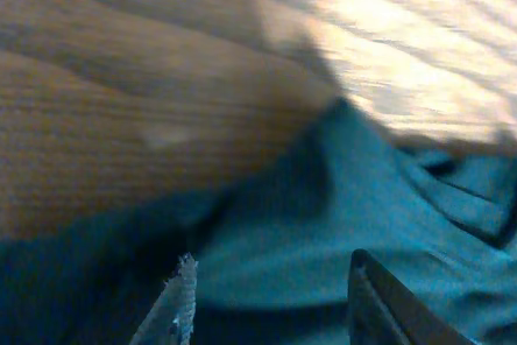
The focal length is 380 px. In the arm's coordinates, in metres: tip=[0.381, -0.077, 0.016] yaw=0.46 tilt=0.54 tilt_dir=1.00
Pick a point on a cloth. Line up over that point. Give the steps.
Cloth: at (500, 233)
Going straight down, the gripper lands at: (230, 238)
Offset right in the image ≈ 0.139 m
Offset up in the image ≈ -0.029 m
Image right, in the arm's axes = (cos(yaw), sin(yaw)) = (cos(0.46), sin(0.46)) = (0.896, 0.444)
Image up, in the arm's axes = (-sin(yaw), cos(yaw)) = (-0.444, 0.896)
Move = offset right × image right + offset up × image up = 0.139 × (0.896, 0.444) + (-0.029) × (-0.444, 0.896) = (0.137, 0.036) m
Target = tip + move = (0.381, -0.077) + (0.137, 0.036) = (0.518, -0.041) m
Length of the move = √(0.137² + 0.036²) = 0.142 m
Lined up already (within 0.02 m)? 0.142 ≥ 0.02, so no
